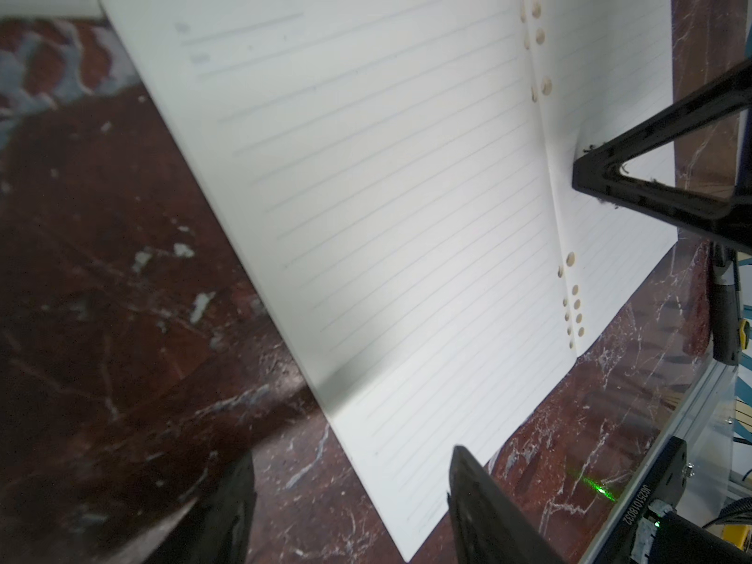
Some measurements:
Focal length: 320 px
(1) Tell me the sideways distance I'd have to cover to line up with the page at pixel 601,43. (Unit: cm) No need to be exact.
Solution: It comes to 13 cm right.
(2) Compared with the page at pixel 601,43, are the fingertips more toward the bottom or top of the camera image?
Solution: The fingertips are closer to the bottom edge than the page at pixel 601,43.
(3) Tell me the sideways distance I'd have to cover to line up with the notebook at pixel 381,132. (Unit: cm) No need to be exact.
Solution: It comes to 1 cm right.
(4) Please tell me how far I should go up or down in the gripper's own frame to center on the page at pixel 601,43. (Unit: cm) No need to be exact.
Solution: Shift 12 cm up.
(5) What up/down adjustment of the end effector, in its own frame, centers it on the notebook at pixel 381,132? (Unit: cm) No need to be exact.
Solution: Move 8 cm up.
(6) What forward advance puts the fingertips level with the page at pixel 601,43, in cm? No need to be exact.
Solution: About 14 cm.
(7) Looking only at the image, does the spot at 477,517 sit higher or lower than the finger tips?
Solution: In the image, the spot at 477,517 appears lower than the finger tips.
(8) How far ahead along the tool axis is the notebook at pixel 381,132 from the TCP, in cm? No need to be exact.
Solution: 6 cm in the pointing direction.
